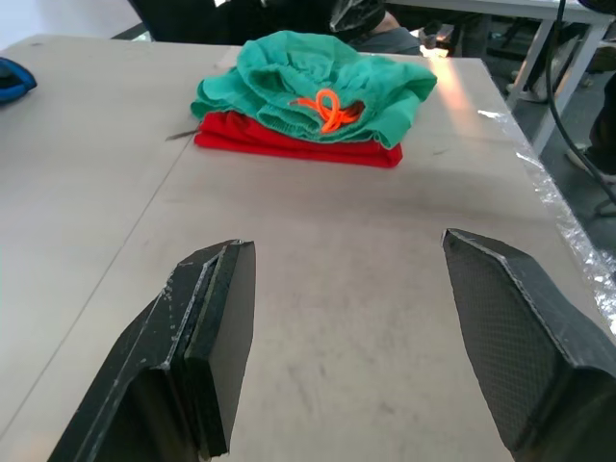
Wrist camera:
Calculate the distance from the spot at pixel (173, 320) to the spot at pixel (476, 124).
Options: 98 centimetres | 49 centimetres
49 centimetres
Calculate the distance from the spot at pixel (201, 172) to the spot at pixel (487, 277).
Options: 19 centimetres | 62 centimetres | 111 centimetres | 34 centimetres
34 centimetres
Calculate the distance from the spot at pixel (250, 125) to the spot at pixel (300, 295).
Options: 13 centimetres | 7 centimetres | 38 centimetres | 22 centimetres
22 centimetres
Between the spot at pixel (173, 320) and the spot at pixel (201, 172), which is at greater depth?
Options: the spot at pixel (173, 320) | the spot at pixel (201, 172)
the spot at pixel (201, 172)
